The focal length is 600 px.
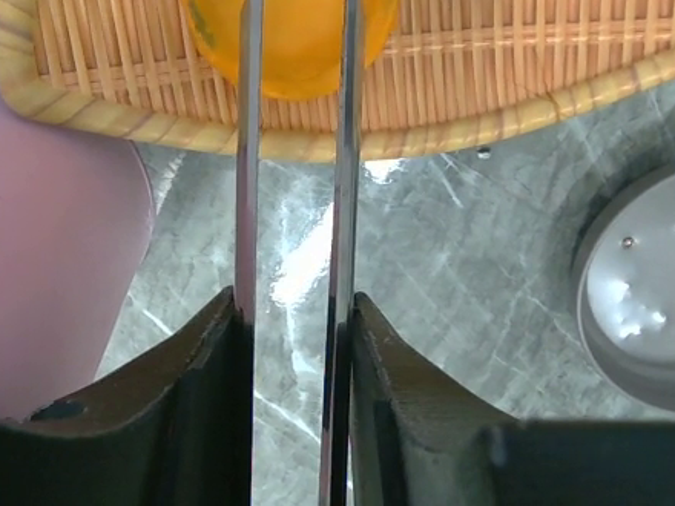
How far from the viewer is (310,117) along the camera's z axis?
0.649 feet

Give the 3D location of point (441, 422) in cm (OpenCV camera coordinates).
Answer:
(1.2, 2.0, 7.3)

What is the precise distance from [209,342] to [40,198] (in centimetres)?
7.3

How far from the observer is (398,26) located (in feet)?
0.643

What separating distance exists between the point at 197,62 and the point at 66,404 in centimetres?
13.3

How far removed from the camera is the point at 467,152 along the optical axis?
231 mm

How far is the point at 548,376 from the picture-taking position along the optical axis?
0.290 meters

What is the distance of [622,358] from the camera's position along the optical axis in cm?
26.7

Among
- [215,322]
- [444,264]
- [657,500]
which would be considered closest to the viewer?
[657,500]

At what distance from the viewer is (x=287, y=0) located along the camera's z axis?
0.545 feet

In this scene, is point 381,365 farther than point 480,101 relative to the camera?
No

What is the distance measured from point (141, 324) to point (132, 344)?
0.011 m

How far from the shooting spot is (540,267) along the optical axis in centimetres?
25.9

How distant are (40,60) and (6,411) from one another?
10.4cm

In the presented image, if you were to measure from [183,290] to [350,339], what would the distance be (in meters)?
0.146

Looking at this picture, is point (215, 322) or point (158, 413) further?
point (215, 322)

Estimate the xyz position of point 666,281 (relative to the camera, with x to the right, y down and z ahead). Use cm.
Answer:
(14.1, 1.2, 25.9)

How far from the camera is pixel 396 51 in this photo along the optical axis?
198 millimetres

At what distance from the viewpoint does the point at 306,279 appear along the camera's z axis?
252mm

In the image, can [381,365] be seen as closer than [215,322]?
Yes

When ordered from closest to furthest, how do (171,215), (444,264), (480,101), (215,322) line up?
(215,322), (480,101), (171,215), (444,264)

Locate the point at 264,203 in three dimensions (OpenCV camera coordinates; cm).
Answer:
(-2.9, -2.0, 23.3)

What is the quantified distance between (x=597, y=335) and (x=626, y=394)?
0.088 ft
